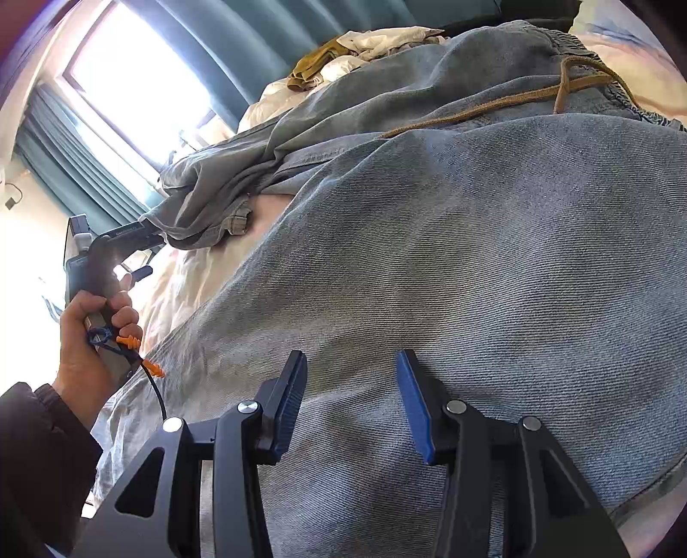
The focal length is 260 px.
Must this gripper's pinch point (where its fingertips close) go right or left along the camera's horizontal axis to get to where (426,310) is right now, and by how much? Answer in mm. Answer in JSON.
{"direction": "right", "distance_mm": 35}

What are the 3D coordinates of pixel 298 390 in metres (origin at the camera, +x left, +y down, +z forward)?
(0.020, 0.041, 0.099)

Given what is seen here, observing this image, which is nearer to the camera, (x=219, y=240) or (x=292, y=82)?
(x=219, y=240)

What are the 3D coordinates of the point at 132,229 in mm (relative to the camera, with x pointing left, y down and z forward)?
(262, -71, 233)

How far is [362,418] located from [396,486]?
0.04 m

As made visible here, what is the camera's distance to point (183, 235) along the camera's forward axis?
28.4 centimetres

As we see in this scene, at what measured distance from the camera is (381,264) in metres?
0.14

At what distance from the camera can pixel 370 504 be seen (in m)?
0.08

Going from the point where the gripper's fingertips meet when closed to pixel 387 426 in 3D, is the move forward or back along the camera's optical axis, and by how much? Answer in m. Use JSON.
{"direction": "back", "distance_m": 0.027}

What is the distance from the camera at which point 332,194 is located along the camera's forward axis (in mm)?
151

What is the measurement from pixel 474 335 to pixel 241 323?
0.15 m

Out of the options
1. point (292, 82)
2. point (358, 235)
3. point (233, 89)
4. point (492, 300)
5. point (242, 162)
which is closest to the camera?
point (492, 300)

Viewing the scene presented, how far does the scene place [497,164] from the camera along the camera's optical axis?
10.9cm

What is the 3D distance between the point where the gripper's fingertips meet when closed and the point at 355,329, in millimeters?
16

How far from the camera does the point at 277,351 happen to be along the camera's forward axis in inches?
5.90

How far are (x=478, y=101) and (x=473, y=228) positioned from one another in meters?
0.13

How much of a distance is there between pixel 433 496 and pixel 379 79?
0.38 metres

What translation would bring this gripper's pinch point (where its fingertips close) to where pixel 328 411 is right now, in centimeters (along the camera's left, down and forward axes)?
(1.1, 2.4, -1.1)

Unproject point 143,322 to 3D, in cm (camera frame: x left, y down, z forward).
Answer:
(34.2, 5.6, 33.6)

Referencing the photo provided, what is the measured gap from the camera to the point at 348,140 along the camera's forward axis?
8.28 inches

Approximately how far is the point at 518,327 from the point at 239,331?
6.65 inches

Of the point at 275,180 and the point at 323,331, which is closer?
the point at 323,331

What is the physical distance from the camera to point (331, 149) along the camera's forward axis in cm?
22.4

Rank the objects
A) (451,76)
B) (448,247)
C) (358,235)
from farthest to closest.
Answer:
(451,76)
(358,235)
(448,247)

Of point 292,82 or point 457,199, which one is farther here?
point 292,82

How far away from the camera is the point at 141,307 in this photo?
0.36m

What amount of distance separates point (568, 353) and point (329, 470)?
0.11 m
